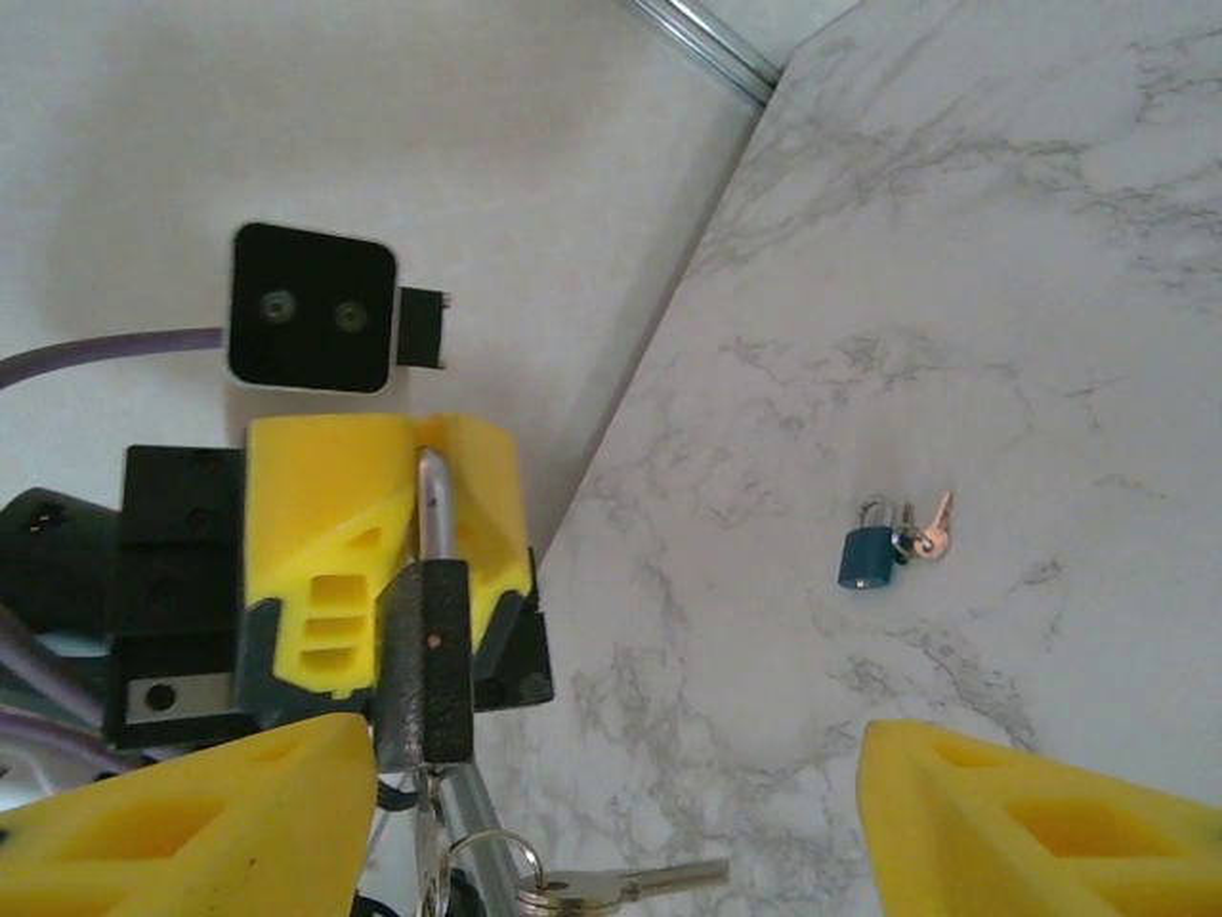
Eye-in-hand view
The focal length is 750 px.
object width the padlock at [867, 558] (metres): 0.022
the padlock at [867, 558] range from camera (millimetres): 318
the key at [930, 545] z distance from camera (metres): 0.303
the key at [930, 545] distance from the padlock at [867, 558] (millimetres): 26
